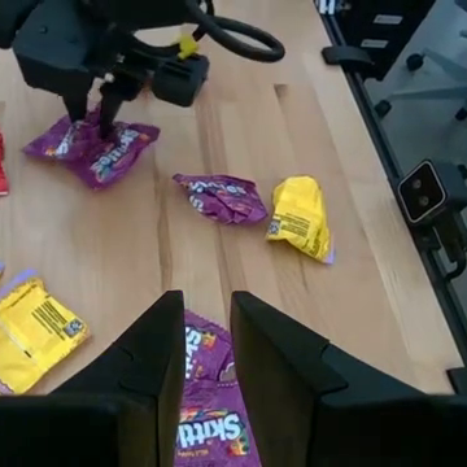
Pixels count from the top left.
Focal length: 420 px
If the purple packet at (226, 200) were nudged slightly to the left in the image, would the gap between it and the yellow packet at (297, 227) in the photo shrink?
No.
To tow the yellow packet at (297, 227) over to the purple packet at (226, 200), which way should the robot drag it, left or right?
Left.
